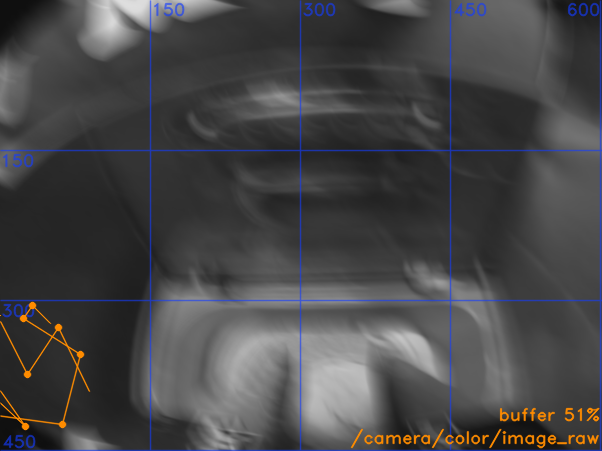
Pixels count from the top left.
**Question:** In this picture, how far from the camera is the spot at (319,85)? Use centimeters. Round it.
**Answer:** Somewhere near 15 centimetres.

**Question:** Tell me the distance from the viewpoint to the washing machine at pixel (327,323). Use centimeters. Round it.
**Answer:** Roughly 30 centimetres from the viewpoint.

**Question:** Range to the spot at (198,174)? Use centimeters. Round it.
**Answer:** About 20 centimetres.

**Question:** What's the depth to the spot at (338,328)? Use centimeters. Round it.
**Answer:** Depth: 30 centimetres.

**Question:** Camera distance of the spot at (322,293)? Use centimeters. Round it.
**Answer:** 26 centimetres.

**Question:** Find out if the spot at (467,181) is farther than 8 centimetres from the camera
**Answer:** Yes

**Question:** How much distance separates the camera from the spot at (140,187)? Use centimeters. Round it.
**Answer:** Around 21 centimetres.

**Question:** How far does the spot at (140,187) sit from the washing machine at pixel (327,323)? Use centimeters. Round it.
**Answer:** Roughly 25 centimetres.

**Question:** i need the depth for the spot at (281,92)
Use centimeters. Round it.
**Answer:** 16 centimetres from the camera.

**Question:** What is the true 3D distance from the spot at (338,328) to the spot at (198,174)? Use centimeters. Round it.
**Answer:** Looks like 24 centimetres.

